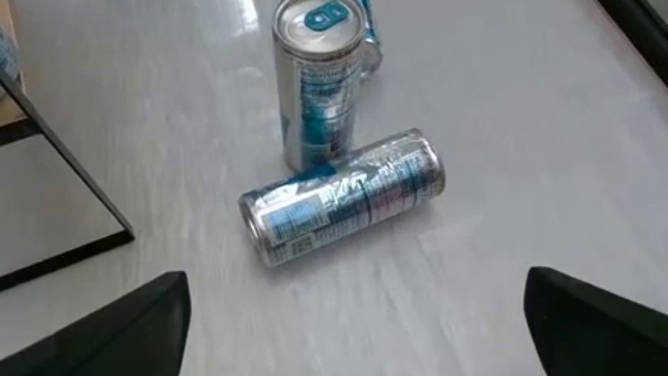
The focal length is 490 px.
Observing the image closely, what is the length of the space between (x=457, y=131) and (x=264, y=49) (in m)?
0.182

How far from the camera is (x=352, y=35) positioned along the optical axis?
0.274 meters

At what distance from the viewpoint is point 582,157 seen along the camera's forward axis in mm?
397

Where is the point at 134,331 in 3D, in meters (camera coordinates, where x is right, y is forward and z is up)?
(-0.031, 0.075, -0.022)

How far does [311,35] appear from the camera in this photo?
0.272m

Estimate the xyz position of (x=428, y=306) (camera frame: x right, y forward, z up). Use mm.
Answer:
(64, 335, -81)

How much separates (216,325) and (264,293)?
0.038 metres

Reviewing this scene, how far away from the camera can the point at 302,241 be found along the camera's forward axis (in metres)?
0.314

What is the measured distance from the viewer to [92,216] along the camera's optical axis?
356mm

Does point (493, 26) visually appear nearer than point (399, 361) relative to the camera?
No

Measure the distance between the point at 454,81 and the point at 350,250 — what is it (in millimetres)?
179

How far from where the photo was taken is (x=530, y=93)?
0.426 metres

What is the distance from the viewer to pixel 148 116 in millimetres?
401

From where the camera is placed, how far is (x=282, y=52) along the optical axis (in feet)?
0.910

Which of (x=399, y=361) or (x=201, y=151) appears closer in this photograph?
(x=399, y=361)

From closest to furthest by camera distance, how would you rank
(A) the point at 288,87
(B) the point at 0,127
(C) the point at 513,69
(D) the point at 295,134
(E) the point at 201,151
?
(B) the point at 0,127
(A) the point at 288,87
(D) the point at 295,134
(E) the point at 201,151
(C) the point at 513,69

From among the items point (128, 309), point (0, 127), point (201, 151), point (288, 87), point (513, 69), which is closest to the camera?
point (128, 309)

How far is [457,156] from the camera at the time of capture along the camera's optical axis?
394mm

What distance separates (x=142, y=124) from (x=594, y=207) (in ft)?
1.174

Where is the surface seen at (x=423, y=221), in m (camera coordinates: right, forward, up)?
(0.066, 0.366, -0.025)

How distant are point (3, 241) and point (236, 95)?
209 mm

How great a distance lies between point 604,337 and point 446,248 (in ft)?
0.898

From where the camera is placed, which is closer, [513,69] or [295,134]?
[295,134]
